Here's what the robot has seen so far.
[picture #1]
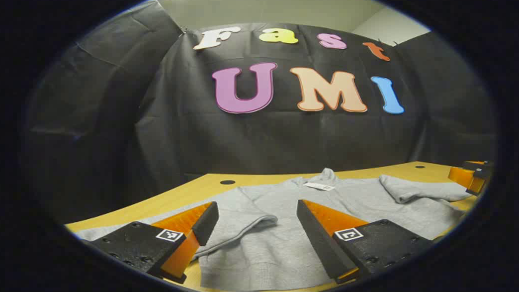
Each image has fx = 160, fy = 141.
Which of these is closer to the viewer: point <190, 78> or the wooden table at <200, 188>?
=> The wooden table at <200, 188>.
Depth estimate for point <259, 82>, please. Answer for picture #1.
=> 0.659 m.
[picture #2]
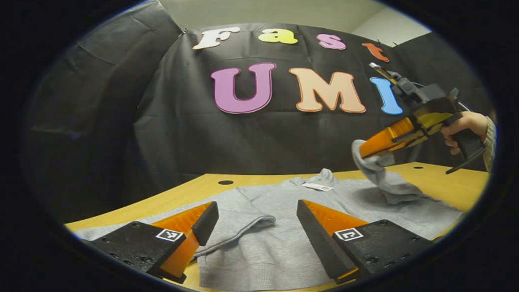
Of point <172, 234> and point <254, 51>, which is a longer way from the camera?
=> Point <254, 51>.
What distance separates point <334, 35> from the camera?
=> 0.646 m.
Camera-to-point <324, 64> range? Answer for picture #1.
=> 0.634 m.
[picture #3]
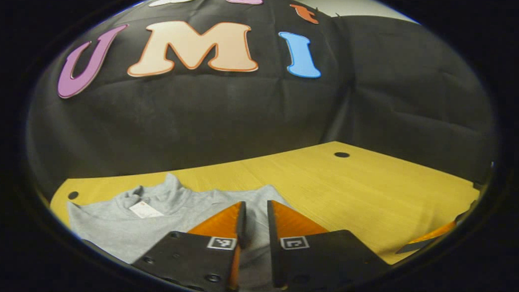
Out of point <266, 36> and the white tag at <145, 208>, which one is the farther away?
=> Point <266, 36>.
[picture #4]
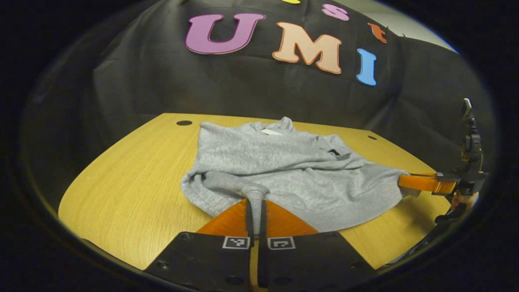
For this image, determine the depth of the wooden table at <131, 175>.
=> 0.208 m.
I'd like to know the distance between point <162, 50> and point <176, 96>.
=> 0.242 m.
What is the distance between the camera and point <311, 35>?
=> 0.501 m.
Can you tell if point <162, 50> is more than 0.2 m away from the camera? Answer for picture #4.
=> Yes.
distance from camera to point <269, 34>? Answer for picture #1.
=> 0.677 m.
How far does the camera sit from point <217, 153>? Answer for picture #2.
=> 0.680 m.
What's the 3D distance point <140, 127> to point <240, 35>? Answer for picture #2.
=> 0.784 m.
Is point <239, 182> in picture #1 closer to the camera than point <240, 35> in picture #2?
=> Yes.
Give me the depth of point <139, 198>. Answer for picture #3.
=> 0.243 m.
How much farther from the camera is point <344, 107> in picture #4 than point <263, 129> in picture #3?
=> 0.212 m.
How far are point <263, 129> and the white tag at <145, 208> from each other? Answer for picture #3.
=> 0.375 m.
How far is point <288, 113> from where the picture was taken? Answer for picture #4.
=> 0.687 m.
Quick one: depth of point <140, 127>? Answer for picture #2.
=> 0.637 m.
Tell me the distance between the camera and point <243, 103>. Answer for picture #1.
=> 0.662 m.
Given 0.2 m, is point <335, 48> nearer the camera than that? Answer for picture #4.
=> No.
